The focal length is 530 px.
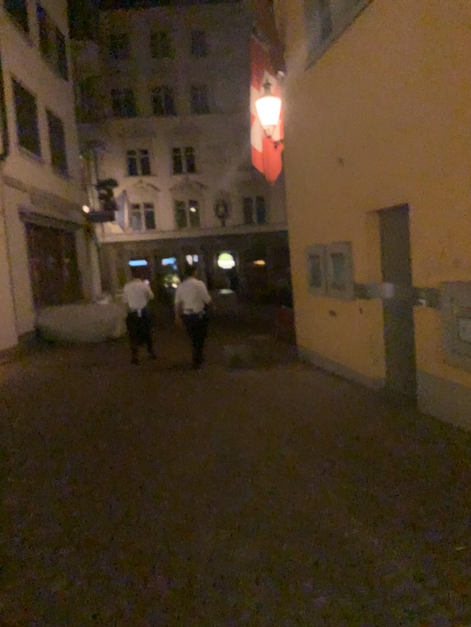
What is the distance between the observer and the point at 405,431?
443cm

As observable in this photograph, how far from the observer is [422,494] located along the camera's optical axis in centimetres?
328

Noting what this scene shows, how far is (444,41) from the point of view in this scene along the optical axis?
4.21 meters

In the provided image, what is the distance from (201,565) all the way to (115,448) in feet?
6.19

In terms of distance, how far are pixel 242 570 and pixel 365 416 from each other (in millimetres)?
2673

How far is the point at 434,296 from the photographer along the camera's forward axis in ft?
14.8

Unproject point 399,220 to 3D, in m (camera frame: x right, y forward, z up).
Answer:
(1.50, 4.79, 0.78)

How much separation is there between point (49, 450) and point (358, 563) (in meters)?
2.71

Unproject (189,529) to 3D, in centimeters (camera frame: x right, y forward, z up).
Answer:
(-26, 306, -129)

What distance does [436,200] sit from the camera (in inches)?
172

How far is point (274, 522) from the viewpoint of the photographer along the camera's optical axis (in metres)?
3.09

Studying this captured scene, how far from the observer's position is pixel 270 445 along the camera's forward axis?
14.4 feet

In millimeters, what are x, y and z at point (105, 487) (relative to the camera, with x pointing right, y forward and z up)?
(-886, 3629, -1244)

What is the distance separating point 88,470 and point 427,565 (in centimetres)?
244

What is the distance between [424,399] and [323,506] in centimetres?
200

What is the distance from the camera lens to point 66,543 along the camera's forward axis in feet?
9.59

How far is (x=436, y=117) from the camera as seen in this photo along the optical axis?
436cm
